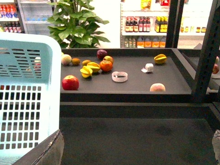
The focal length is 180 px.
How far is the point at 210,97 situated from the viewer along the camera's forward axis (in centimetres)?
82.9

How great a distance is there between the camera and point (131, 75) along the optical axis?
1176 millimetres

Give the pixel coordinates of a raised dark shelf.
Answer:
[173,79]

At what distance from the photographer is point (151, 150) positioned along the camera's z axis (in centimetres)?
63.8

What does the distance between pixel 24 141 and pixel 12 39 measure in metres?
0.265

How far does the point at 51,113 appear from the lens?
322 millimetres

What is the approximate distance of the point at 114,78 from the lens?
112.1cm

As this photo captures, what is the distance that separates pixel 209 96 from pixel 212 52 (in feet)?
0.752

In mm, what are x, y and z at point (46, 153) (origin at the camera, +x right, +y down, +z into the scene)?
(-28, 31, 79)

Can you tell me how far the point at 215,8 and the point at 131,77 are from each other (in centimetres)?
61.2

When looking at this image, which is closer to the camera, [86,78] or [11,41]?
[11,41]

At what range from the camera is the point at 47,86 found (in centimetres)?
51.3

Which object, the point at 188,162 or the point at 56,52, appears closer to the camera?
the point at 56,52

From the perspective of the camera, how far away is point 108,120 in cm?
79.7

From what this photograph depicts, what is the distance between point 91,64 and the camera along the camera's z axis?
1.242 metres

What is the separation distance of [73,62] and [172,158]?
1014 millimetres

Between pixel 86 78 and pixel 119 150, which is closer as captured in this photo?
pixel 119 150

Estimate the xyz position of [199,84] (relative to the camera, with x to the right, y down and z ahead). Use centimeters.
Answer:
(38.7, 0.6, 76.8)
